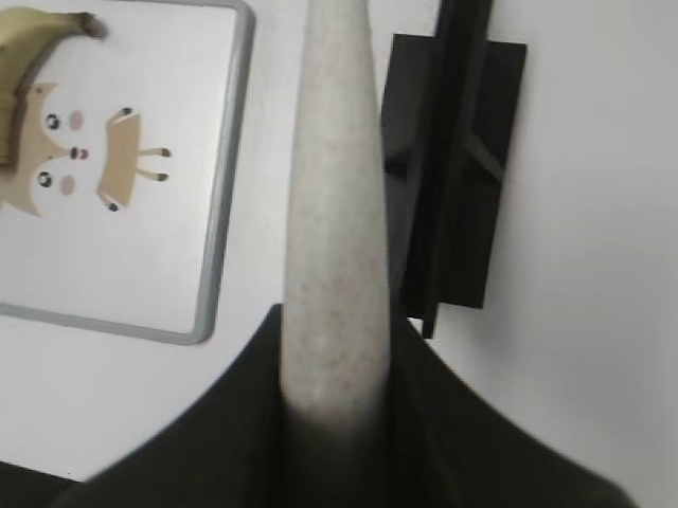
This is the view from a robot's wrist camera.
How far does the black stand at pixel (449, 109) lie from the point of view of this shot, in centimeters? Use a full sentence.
Measured from the camera, the black stand at pixel (449, 109) is 19.5 cm away.
